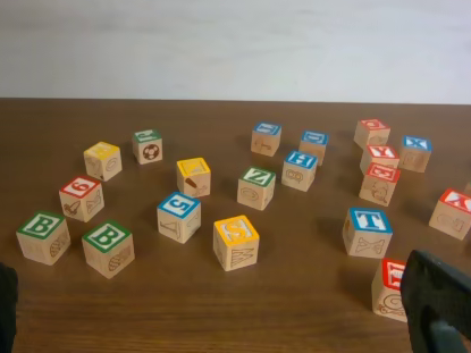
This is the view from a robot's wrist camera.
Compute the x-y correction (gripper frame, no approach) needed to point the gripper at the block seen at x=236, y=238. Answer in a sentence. To center the block seen at x=236, y=238 on the tool axis, the gripper moves 3 cm right and 13 cm down.
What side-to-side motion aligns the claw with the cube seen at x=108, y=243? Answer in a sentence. The lateral offset of the cube seen at x=108, y=243 from the gripper fingertips is 7 cm left.
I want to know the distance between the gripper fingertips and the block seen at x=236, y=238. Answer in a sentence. The straight-line distance between the gripper tips and the block seen at x=236, y=238 is 21 cm.
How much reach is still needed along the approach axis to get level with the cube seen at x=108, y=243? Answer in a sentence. Projected onto the approach axis, the distance from the fingertips to the cube seen at x=108, y=243 comes to 16 cm.
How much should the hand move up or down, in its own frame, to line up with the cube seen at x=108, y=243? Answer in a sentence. The TCP, moving up or down in the tool frame to center on the cube seen at x=108, y=243, needs to go 13 cm down.
